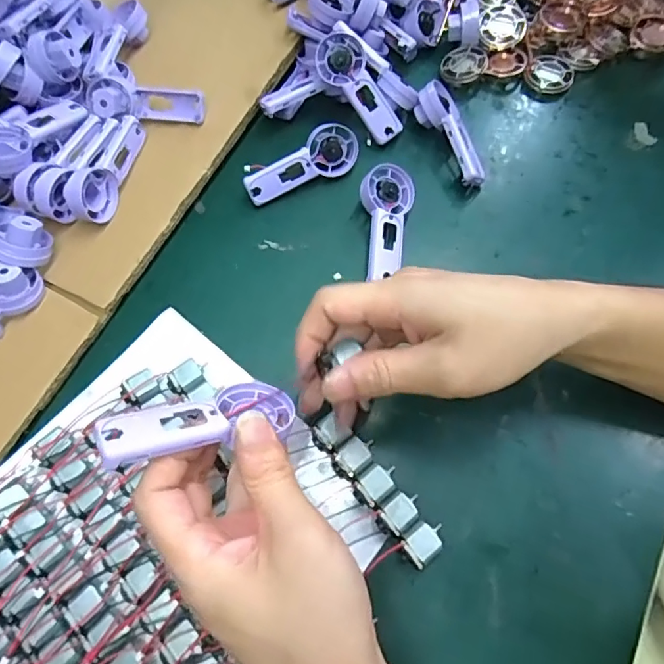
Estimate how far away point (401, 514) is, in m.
0.301
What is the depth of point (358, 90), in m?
0.413
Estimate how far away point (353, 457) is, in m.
0.315
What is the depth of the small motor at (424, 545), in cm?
30.1
